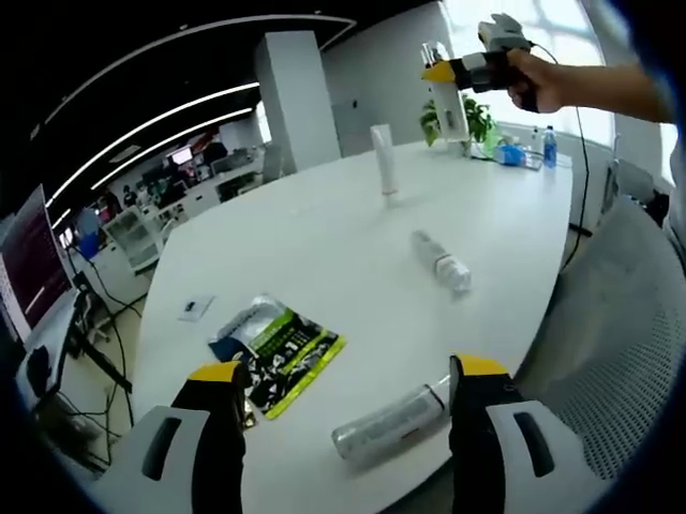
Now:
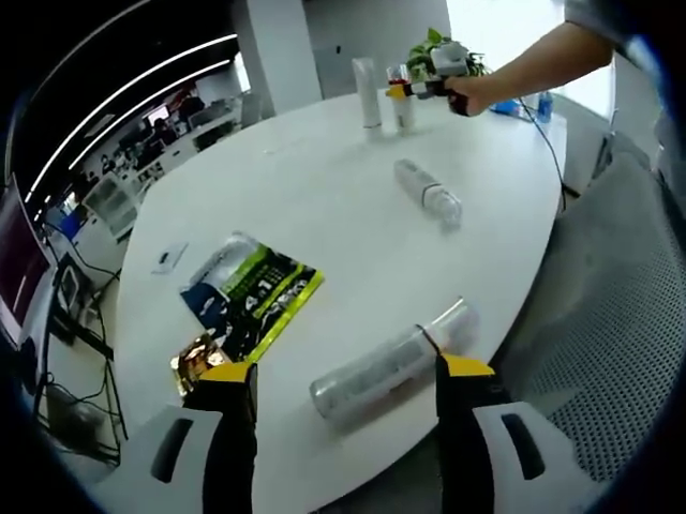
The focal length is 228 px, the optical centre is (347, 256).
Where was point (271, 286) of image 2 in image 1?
[297, 347]
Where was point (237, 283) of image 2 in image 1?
[265, 341]
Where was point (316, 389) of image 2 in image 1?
[337, 435]
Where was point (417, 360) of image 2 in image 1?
[424, 412]
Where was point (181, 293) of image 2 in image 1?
[209, 344]
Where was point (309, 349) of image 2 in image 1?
[331, 403]
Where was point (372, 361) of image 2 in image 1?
[386, 413]
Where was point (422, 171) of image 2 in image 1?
[434, 243]
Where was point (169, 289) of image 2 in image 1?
[196, 338]
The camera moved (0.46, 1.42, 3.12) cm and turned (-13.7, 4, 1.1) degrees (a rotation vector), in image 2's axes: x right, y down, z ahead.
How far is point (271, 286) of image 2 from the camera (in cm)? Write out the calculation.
Same point in image 1: (297, 347)
Lens distortion: small
With the camera's turn undone = (297, 347) rotated by (13.7, -4, -1.1) degrees = (285, 290)
Shift in x = 285 - 271 = 14 px
Pixels from centre = 285 - 347 = -62 px
Depth = (focal length * move right - pixels from centre * move ahead) / shift = (228 * 0.46 - (-62) * 3.12) / 14 = (104.88 - (-193.44)) / 14 = 298.32 / 14 = 21.3 cm
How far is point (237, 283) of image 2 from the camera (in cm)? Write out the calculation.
Same point in image 1: (265, 341)
Lens distortion: too large to triangulate
Estimated depth: about 22.1 cm
